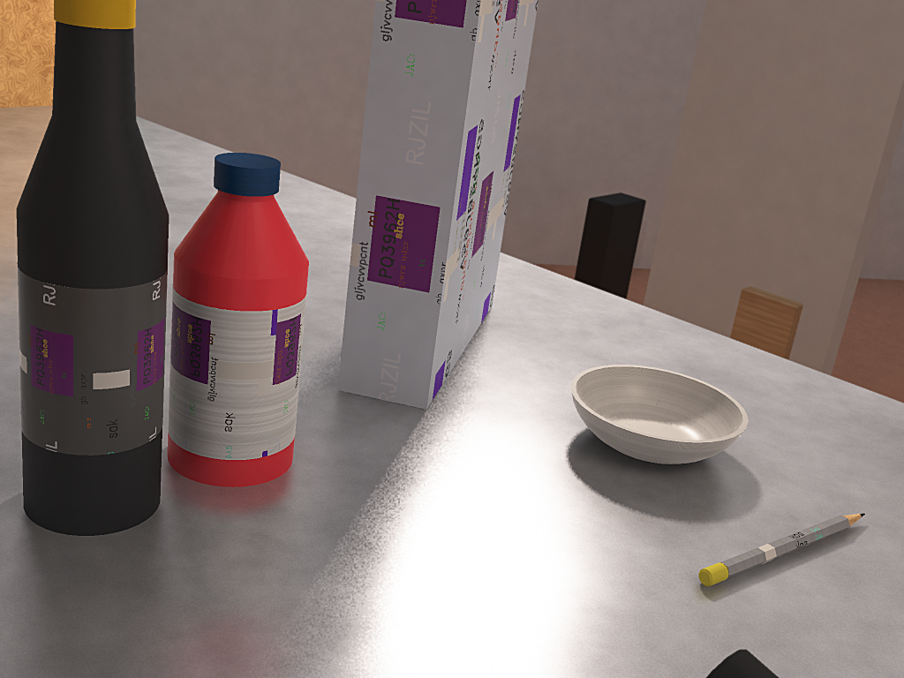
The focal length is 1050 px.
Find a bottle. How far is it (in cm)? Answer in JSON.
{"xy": [92, 290], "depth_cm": 42.0}
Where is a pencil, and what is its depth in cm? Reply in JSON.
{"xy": [775, 549], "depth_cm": 51.2}
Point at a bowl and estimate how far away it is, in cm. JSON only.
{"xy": [657, 413], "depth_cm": 64.5}
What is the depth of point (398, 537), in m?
0.492
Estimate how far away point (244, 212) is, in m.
0.480
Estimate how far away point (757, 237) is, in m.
2.597
